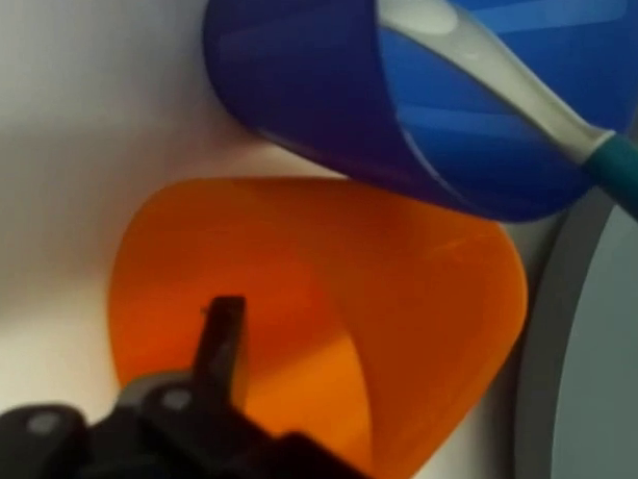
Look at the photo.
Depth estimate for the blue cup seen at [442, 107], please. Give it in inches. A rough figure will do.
approximately 7 in
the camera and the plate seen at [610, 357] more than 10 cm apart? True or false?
true
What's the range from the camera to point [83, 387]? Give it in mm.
approximately 178 mm
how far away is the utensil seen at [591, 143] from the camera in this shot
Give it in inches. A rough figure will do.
approximately 6 in
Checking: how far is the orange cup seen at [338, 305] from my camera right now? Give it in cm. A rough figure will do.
approximately 13 cm
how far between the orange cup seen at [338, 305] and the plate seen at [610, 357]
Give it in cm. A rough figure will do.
approximately 21 cm
